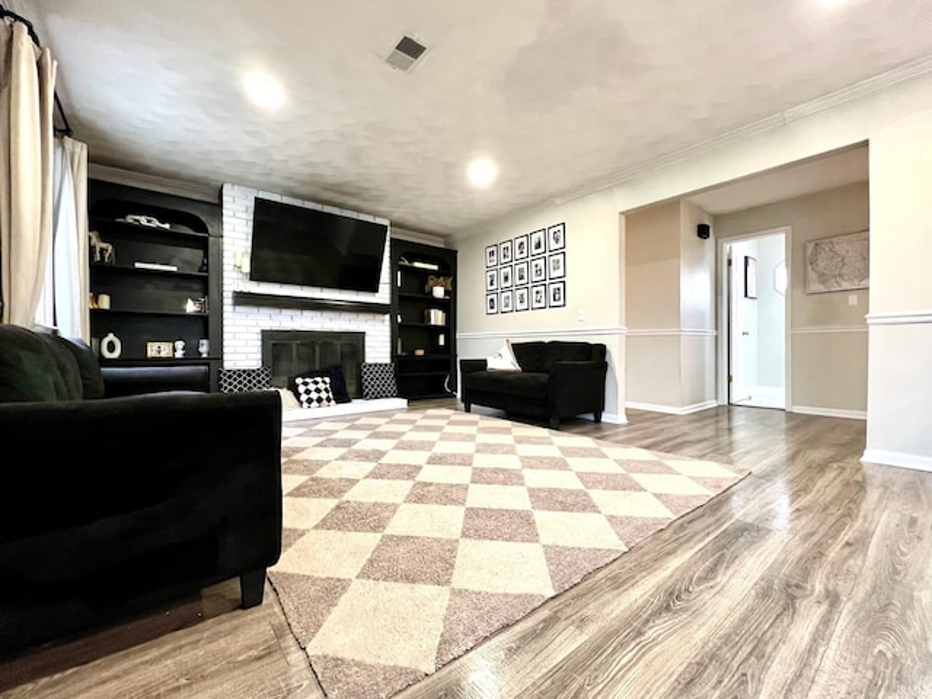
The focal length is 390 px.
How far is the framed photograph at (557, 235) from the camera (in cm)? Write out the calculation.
Endpoints: (556, 224), (556, 251)
Actual size ≈ 30.6 cm
Size in pixels = 251 − 224 = 27 px
Distance = focal length × actual size ÷ size in pixels = 390 × 30.6 ÷ 27 = 442.0 cm
